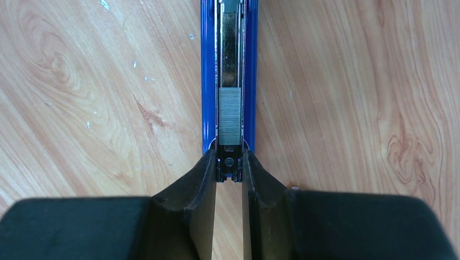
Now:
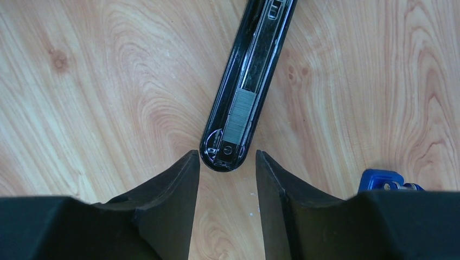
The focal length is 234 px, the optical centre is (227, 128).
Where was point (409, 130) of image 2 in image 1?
out of view
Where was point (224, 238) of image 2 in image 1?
[51, 33]
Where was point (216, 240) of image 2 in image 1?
[40, 36]
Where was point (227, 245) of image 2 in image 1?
[58, 45]
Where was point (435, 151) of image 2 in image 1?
out of view
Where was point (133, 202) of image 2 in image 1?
on the gripper
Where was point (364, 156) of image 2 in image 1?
out of view
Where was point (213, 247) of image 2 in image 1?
[39, 48]
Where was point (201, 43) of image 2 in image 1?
out of view
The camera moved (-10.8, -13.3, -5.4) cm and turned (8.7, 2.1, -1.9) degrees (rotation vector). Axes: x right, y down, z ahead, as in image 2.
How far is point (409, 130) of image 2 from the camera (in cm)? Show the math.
In image 1: out of view, so can't triangulate
Depth by eye ≈ 19.1 cm
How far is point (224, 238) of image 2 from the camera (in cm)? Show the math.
In image 1: (51, 33)
Lens distortion: small
Without the rotation = (51, 33) rotated by (-8.7, -2.1, 1.9) degrees = (49, 65)
Parallax in x = 49 − 224 = -175 px
Pixels from centre = 49 − 227 = -178 px
Depth = (focal length × move right − pixels from centre × move ahead) ÷ parallax = (234 × (-10.8) − (-178) × (-5.4)) ÷ (-175) = (-2527.2 − 961.2) ÷ (-175) = -3488.4 ÷ (-175) = 19.9 cm
